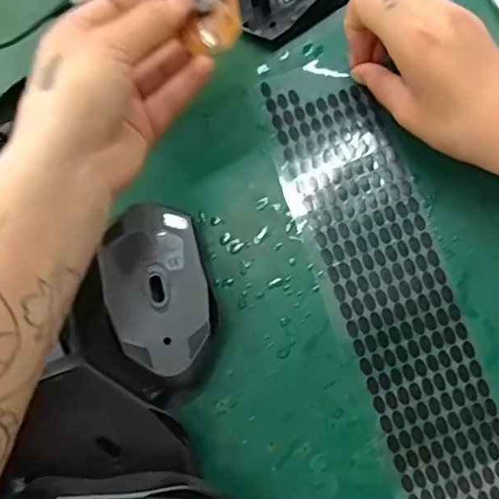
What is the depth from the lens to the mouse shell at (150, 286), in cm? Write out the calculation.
Opposite edges: (134, 205), (182, 389)
Actual span parallel to the image plane ≈ 11.8 cm
Span in pixels = √((182 − 134)² + (389 − 205)²) = 190 px
Focal length ≈ 560 px
Depth = focal length × actual span / span in pixels = 560 × 11.8 / 190 = 34.8 cm
